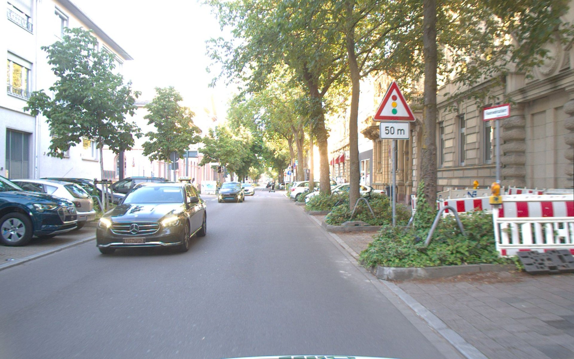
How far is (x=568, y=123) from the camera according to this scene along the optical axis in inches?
520

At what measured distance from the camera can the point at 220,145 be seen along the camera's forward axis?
56.9 m

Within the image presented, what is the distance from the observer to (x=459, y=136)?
71.0ft

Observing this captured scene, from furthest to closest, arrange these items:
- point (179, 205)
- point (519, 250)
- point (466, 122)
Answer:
point (466, 122) → point (179, 205) → point (519, 250)

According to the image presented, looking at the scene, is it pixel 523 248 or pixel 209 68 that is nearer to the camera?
pixel 523 248

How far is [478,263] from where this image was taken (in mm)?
7680

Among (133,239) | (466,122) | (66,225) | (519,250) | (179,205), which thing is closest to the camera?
(519,250)

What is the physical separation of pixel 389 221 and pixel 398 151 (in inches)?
617

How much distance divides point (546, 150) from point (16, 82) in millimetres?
22474

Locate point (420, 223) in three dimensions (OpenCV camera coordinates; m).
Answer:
(2.32, 0.80, 8.71)

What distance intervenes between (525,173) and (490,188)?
165cm

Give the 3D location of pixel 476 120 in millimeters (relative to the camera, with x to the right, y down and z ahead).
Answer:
(7448, -2160, 19467)

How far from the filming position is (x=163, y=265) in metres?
8.93

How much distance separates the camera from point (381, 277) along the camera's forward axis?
7.81 meters

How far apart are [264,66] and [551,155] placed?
947 centimetres

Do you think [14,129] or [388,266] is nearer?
[388,266]

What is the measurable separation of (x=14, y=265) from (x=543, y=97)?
14937 mm

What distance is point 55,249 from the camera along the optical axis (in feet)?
36.5

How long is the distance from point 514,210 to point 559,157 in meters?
8.00

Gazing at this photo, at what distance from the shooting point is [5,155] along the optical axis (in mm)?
21032

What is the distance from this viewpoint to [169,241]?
9.88 m

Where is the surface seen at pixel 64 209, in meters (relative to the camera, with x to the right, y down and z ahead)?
(-5.42, 0.75, 11.53)

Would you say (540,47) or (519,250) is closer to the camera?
(519,250)
